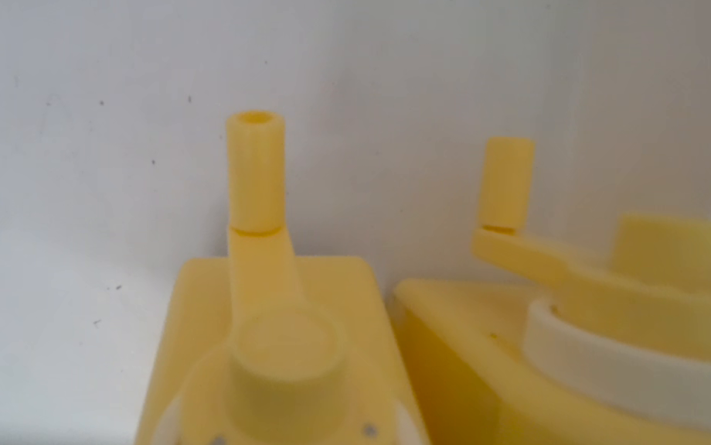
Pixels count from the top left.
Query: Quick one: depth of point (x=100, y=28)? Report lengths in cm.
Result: 12.9
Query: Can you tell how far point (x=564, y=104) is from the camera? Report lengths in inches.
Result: 6.0
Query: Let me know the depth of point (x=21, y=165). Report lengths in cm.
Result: 12.9
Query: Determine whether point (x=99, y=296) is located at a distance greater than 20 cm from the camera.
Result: Nope
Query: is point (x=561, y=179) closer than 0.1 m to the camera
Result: Nope
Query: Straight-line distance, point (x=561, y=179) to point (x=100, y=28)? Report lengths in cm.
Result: 13.0
